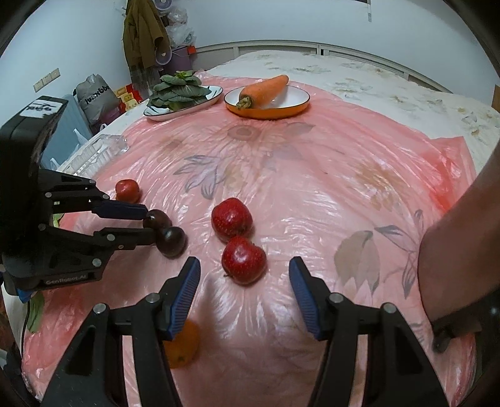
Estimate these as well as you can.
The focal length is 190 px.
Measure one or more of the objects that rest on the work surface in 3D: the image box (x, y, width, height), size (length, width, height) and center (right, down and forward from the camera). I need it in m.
red apple: [221, 236, 46, 49]; [0.031, 0.027, 0.020]; [-0.004, 0.043, 0.133] m

